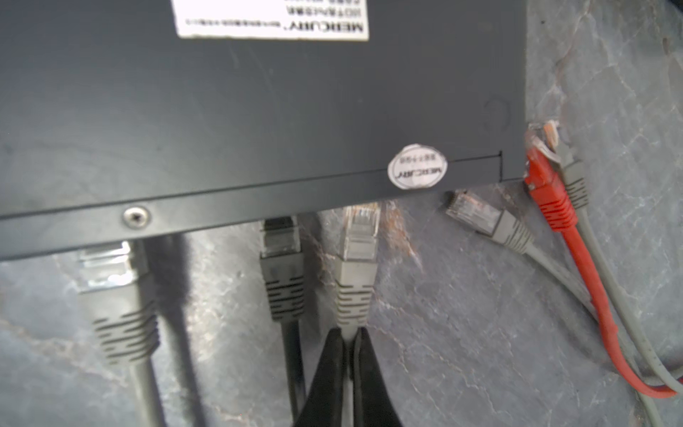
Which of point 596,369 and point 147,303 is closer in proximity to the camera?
point 147,303

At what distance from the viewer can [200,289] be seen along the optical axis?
85 mm

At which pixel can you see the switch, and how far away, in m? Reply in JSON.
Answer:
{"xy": [258, 111], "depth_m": 0.063}

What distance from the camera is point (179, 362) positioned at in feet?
0.282

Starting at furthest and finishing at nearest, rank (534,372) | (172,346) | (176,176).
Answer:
(534,372)
(172,346)
(176,176)

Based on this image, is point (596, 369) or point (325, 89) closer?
point (325, 89)

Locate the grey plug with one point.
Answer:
[358, 236]

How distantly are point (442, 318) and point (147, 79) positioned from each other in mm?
134

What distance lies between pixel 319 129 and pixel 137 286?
0.218ft

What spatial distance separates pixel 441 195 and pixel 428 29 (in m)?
0.059

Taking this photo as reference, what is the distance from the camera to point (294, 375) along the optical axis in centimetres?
8.7

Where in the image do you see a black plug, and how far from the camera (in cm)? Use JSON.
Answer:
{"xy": [280, 251], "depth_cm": 7.5}

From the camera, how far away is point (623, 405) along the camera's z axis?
164 millimetres

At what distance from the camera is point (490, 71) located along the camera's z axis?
0.080m

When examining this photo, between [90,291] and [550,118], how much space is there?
188 mm

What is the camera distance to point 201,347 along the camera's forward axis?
8.7 centimetres

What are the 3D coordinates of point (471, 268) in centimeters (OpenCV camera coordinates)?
(6.0, 2.8, 11.5)

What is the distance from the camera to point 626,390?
0.533 ft

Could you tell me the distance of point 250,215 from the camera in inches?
2.61

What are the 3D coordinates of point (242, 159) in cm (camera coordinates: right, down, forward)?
(-2.7, -1.1, 6.4)
